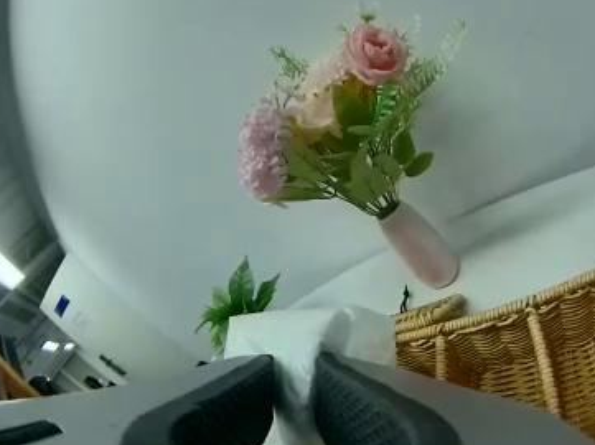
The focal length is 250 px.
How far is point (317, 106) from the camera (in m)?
0.202
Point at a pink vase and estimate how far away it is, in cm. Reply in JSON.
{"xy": [409, 233], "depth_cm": 27.4}
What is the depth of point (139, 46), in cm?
38.4
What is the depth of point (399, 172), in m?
0.246
